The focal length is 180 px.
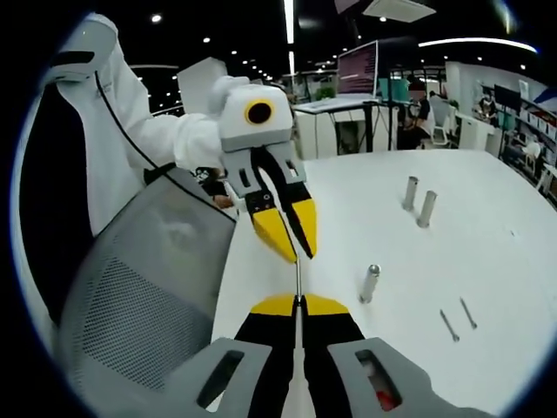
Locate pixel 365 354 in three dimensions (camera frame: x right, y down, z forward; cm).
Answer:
(2.7, 5.1, 4.7)

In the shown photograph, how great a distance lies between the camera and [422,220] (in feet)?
0.854

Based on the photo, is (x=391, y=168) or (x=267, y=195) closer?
(x=267, y=195)

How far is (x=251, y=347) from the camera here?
51 mm

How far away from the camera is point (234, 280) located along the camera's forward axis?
25.0 cm

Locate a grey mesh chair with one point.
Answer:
[149, 323]

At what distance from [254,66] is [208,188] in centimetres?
524.3

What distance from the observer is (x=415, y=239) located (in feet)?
0.809

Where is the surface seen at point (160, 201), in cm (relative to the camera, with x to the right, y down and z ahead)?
(-20.8, -1.8, 24.2)

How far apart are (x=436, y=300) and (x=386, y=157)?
0.485 m

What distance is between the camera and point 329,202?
0.372m

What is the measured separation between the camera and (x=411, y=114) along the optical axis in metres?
1.680

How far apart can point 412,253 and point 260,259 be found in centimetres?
23.4

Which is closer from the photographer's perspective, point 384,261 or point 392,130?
point 384,261

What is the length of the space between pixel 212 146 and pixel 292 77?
18.198ft

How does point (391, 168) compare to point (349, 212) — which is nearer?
point (349, 212)

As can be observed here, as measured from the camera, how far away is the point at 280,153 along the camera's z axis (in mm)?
187

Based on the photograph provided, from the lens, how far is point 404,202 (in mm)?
327
